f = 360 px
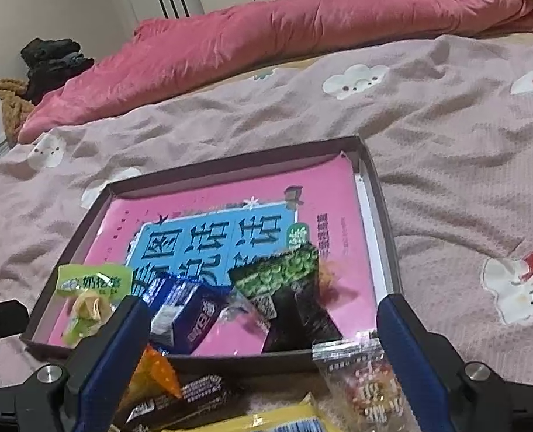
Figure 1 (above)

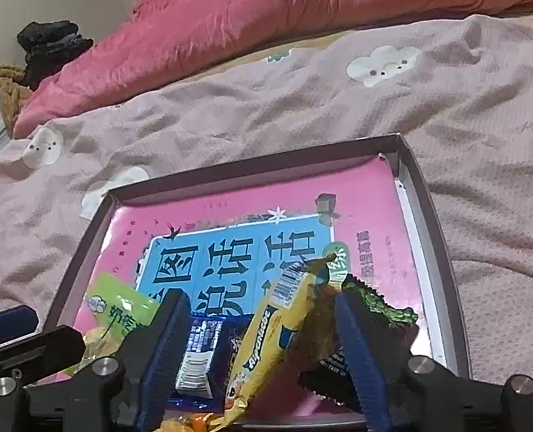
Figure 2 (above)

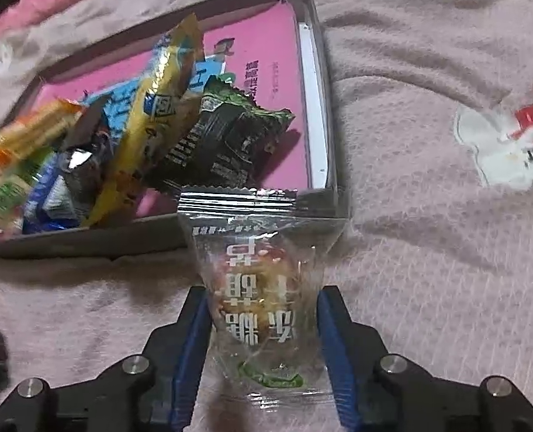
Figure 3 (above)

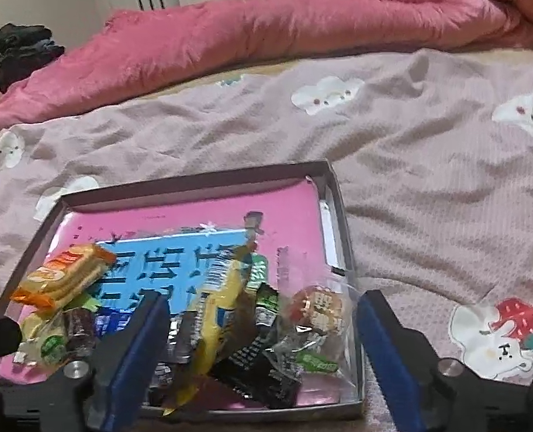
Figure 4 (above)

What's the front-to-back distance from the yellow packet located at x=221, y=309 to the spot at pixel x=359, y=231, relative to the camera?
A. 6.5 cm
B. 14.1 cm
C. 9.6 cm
C.
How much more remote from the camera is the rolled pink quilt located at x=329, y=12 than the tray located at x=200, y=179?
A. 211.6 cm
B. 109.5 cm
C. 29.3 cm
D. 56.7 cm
C.
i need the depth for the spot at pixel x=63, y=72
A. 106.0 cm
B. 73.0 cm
B.
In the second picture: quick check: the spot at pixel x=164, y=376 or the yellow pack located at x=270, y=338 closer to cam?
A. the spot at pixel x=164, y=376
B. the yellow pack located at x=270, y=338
A.
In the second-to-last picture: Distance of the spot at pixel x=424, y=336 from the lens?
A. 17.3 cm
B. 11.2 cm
B.
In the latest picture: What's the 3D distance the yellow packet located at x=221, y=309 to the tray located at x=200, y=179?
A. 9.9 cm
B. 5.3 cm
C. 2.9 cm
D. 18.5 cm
D.
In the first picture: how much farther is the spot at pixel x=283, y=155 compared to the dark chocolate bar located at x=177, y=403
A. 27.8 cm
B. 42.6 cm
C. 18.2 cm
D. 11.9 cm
C.
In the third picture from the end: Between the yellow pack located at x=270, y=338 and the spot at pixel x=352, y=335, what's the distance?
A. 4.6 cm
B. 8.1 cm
B.
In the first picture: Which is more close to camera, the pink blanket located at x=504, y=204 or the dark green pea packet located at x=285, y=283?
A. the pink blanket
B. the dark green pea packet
B.
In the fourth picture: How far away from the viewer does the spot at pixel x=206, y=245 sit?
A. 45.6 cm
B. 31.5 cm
B.
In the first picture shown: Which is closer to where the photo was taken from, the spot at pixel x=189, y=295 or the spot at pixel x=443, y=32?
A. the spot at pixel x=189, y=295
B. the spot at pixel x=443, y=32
A.
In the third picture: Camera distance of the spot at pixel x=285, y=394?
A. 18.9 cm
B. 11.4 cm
B.
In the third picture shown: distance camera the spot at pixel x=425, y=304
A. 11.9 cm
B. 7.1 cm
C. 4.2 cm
A.
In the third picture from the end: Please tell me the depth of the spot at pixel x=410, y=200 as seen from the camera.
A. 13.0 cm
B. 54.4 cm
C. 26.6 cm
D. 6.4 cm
C.
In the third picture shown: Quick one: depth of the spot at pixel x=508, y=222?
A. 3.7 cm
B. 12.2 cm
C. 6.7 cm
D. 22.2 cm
B.
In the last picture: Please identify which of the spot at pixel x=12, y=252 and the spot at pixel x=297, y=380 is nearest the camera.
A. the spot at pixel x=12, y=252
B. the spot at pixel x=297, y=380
B.
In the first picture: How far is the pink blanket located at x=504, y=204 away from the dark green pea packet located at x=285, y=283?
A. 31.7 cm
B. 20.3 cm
B.
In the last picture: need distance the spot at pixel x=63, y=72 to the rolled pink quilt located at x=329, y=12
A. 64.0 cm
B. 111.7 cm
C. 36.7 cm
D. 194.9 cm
A.
